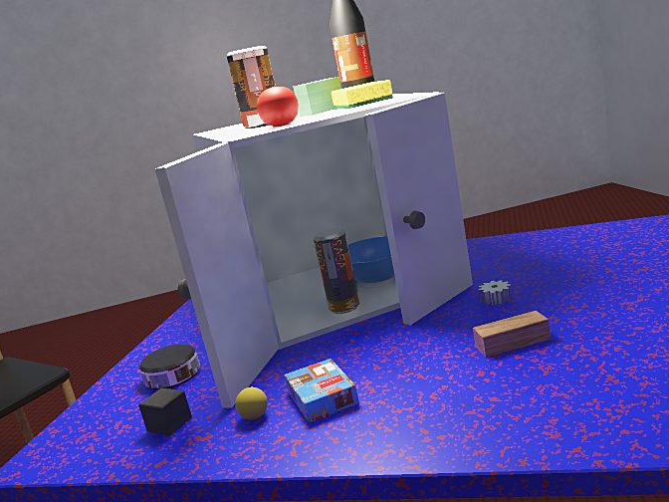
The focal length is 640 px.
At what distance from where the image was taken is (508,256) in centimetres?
118.0

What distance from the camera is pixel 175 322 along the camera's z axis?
1203 mm

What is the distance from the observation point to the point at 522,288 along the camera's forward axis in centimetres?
102.6

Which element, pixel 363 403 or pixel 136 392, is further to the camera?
pixel 136 392

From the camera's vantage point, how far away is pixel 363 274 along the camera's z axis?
44.32 inches

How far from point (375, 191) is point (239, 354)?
57.0 centimetres

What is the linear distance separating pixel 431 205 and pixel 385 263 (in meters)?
0.17

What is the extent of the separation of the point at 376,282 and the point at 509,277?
9.21 inches

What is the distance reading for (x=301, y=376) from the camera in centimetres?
83.1

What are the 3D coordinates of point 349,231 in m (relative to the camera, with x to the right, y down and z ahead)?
(0.032, -0.040, 1.327)

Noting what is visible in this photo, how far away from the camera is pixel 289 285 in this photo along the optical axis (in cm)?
124.5

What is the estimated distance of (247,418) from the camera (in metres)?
0.79

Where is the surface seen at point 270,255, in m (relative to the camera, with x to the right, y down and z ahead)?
(-0.128, 0.009, 1.278)

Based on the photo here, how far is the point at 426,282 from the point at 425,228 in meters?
0.08

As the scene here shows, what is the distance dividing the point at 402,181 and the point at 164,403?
0.45 metres

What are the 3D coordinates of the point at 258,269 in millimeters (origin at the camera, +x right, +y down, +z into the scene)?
(-112, 27, 949)

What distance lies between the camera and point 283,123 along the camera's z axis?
95.9 centimetres

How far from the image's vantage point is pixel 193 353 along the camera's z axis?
3.158ft

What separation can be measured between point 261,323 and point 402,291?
0.21m
